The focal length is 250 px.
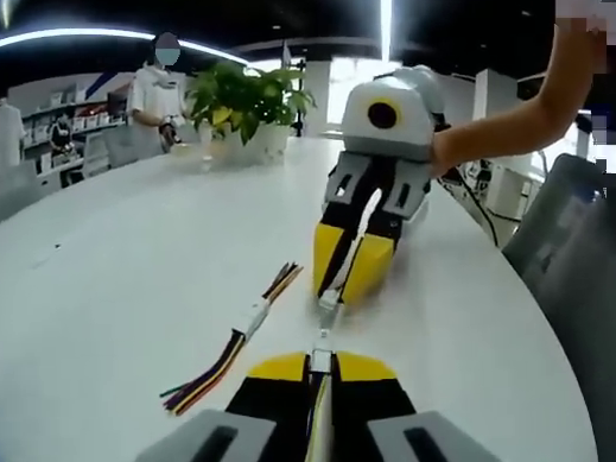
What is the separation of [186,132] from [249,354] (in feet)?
4.26

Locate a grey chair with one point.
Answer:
[611, 263]

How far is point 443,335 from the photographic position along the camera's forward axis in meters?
0.14

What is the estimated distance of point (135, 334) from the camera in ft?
0.44

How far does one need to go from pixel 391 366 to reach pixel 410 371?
12 millimetres

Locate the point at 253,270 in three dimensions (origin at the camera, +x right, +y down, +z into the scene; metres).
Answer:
(-0.049, 0.034, 0.218)

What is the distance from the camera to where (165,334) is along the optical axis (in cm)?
13.9

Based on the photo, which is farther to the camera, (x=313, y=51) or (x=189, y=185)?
(x=313, y=51)

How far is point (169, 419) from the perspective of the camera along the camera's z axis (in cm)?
8.5

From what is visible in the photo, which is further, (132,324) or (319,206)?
(319,206)

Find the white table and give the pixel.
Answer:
(89, 251)

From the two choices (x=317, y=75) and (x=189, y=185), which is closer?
(x=189, y=185)

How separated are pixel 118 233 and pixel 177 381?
262 mm

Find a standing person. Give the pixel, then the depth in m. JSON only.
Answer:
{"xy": [158, 90], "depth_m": 1.156}

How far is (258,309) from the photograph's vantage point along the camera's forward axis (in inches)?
6.38

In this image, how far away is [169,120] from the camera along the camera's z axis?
3.586 ft

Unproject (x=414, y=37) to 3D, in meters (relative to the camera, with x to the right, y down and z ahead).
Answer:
(1.698, -3.253, 2.971)

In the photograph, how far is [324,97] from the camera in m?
4.58

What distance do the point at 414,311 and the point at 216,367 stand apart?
0.14 meters

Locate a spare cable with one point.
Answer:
(229, 349)

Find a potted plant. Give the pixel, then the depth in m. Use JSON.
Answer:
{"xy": [249, 102], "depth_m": 0.596}

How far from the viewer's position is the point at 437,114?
18.1cm
